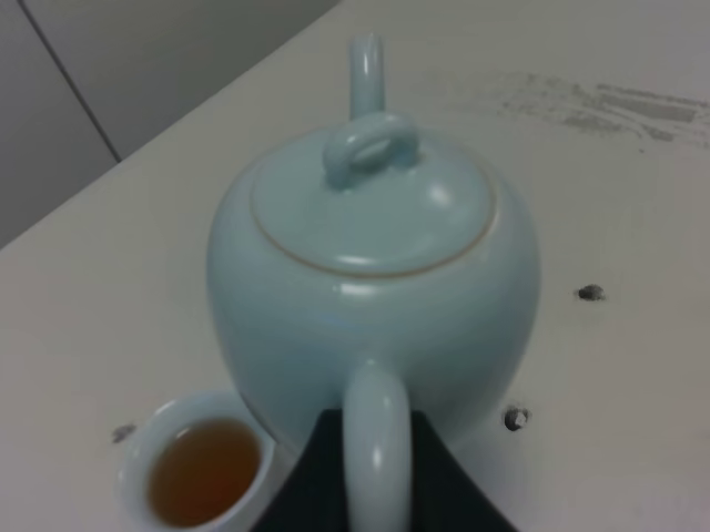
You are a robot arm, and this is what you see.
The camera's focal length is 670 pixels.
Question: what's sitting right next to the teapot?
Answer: a small white cup

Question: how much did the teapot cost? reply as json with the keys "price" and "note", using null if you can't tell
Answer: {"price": null, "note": "can't tell the price from the photo"}

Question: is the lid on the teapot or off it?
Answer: the lid is on the teapot.

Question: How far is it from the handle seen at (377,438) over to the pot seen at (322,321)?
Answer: Measured in 3D, the distance from the handle seen at (377,438) to the pot seen at (322,321) is 1.3 inches.

